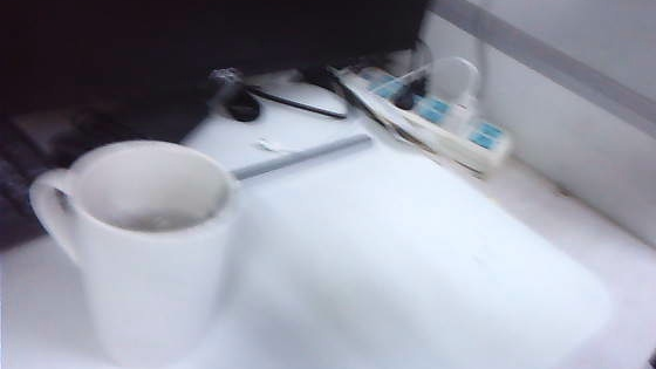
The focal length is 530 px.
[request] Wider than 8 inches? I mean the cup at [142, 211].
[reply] Nope.
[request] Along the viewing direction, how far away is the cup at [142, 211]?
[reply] Looks like 33 centimetres.
